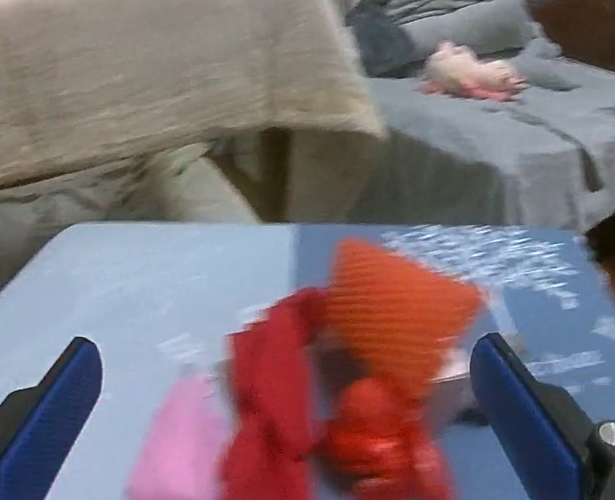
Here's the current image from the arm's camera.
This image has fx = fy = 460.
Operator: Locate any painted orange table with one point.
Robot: I can't find the painted orange table in this picture.
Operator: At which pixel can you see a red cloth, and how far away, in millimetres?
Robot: [271, 416], 236 mm
